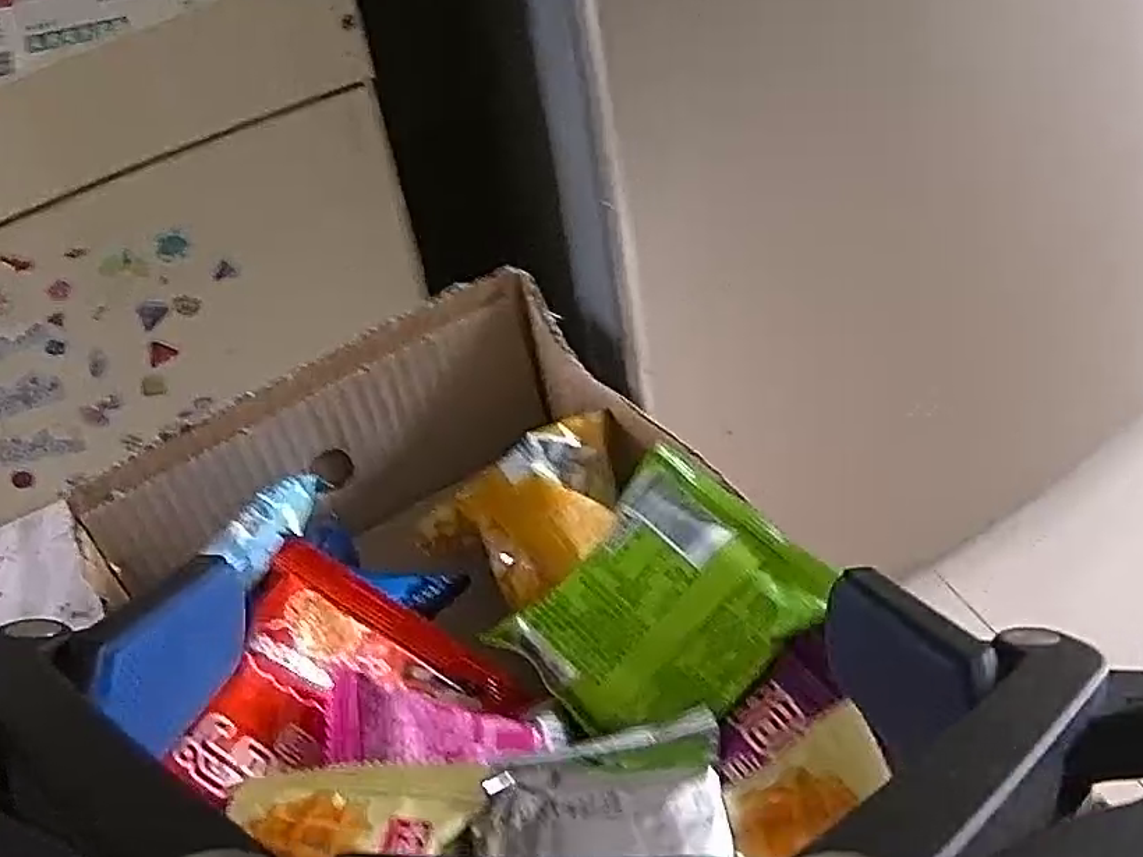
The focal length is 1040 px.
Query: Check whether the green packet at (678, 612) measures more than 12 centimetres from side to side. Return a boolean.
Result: False
